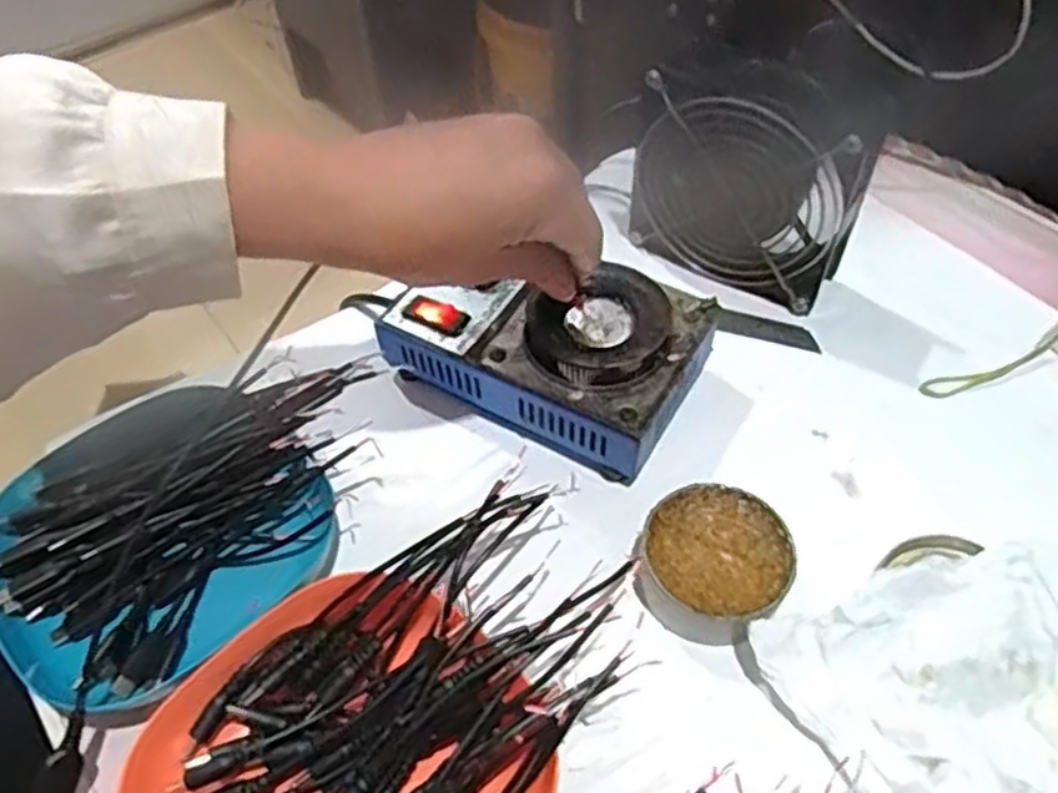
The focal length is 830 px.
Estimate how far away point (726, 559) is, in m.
0.348
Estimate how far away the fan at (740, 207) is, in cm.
44.8
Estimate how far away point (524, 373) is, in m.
0.393
